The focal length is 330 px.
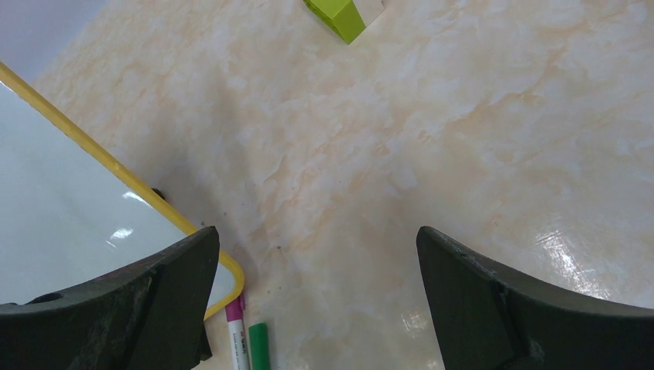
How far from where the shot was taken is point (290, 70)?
28.7cm

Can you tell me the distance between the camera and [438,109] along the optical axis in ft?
0.725

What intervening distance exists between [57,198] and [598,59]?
1.062ft

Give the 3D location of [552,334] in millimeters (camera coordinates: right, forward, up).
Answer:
(42, 61, -27)

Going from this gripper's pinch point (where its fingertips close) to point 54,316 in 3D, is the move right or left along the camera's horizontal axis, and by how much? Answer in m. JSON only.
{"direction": "left", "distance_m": 0.042}

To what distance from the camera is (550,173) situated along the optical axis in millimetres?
184

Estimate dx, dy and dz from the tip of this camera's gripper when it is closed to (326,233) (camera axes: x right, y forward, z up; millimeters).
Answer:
(3, 86, -12)

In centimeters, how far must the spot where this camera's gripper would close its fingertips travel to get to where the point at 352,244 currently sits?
8.1

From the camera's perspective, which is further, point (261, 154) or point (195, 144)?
point (195, 144)

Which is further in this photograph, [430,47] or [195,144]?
[195,144]

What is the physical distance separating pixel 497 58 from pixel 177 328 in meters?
0.229

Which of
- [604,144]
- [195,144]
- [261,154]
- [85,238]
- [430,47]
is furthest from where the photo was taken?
[195,144]

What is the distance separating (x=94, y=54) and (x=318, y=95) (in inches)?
14.99

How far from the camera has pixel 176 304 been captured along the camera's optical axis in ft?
0.331

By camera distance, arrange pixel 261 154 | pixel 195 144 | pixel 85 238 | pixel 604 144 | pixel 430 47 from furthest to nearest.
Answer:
pixel 195 144
pixel 261 154
pixel 430 47
pixel 85 238
pixel 604 144

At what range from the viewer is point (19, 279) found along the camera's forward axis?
0.219 metres

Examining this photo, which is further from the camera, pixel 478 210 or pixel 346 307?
pixel 346 307

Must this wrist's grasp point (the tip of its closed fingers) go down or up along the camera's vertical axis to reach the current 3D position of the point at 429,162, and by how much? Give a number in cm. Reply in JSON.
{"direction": "up", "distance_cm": 3.7}

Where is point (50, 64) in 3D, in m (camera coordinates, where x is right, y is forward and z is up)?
(-0.430, 0.511, 0.191)

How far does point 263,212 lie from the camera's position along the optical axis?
0.264m

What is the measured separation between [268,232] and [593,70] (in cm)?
23.1

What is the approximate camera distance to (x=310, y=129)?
0.863ft

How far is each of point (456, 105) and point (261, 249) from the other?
6.79 inches

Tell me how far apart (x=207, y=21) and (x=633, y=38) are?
35.9 centimetres

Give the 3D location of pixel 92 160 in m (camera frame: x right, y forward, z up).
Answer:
(-0.133, 0.186, 0.015)

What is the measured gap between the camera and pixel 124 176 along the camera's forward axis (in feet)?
0.624

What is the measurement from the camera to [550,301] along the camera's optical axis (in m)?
0.071
